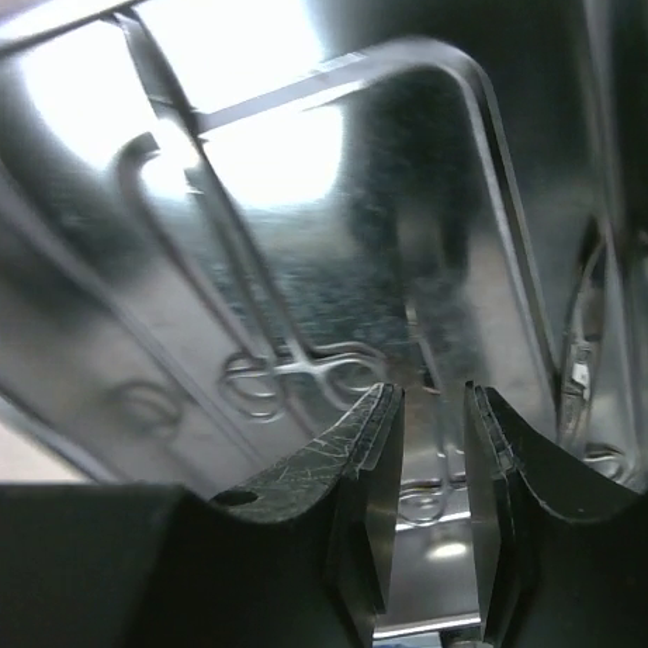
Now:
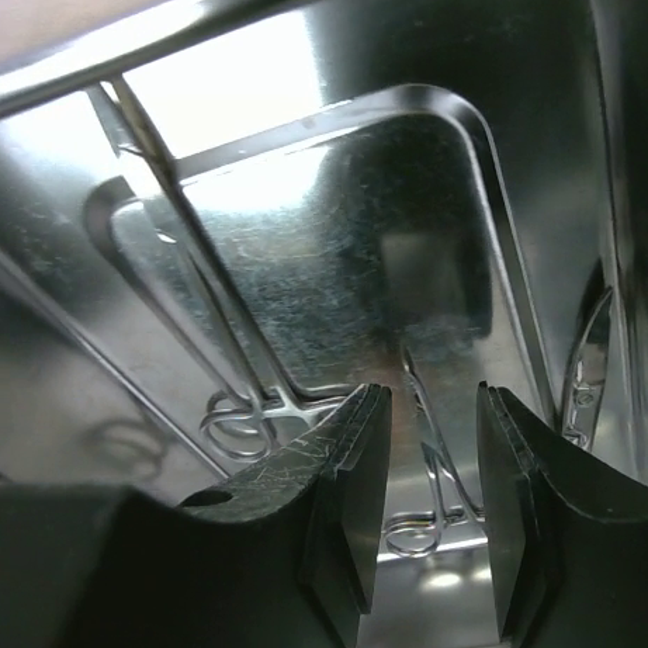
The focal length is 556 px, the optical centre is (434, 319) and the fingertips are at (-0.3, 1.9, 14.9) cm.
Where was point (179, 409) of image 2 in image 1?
[196, 368]
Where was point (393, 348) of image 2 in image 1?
[400, 302]
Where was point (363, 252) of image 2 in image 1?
[372, 204]
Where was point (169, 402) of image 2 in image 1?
[187, 361]
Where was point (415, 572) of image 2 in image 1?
[422, 541]
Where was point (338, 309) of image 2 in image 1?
[348, 263]
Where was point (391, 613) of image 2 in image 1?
[398, 581]
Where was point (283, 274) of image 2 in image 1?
[297, 227]
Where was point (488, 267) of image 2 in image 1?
[488, 219]
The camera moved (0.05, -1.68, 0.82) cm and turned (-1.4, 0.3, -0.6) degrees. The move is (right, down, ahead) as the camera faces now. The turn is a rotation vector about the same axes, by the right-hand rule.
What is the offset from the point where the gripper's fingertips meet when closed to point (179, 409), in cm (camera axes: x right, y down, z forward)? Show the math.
Match in image 1: (196, 368)
Lens distortion: small
Corrected for the turn = (196, 368) rotated by (1.4, -0.3, 0.6) degrees = (193, 352)
Disparity in y = 352 - 409 = -57 px
Pixels from centre = 352 - 319 = 33 px
Depth = (focal length * move down - pixels from centre * move ahead) / disparity = (556 * (-1.68) - 33 * 0.82) / (-57) = (-934.08 - 27.06) / (-57) = -961.14 / (-57) = 16.9 cm
Right of the camera = (x - centre x) * depth / focal length = (179 - 434) * 16.9 / 556 = -7.8 cm
Down from the camera = (y - centre y) * depth / focal length = (409 - 319) * 16.9 / 556 = 2.7 cm
Offset = (right, down, depth) - fingertips = (-7.8, 2.7, 16.9) - (-0.3, 1.9, 14.9) = (-7.5, 0.8, 2.0) cm
If I closed now, would that point be between the fingertips? no
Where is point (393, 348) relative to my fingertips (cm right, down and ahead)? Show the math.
Match in image 1: (400, 302)
Lens distortion: small
Corrected for the turn = (400, 302) rotated by (1.4, -0.3, 0.6) degrees = (397, 288)
Disparity in y = 288 - 348 = -60 px
Pixels from centre = 288 - 319 = -31 px
Depth = (focal length * move down - pixels from centre * move ahead) / disparity = (556 * (-1.68) - (-31) * 0.82) / (-60) = (-934.08 - (-25.42)) / (-60) = -908.66 / (-60) = 15.1 cm
Right of the camera = (x - centre x) * depth / focal length = (393 - 434) * 15.1 / 556 = -1.1 cm
Down from the camera = (y - centre y) * depth / focal length = (348 - 319) * 15.1 / 556 = 0.8 cm
Offset = (right, down, depth) - fingertips = (-1.1, 0.8, 15.1) - (-0.3, 1.9, 14.9) = (-0.8, -1.1, 0.2) cm
If I closed now, would that point be between the fingertips? maybe
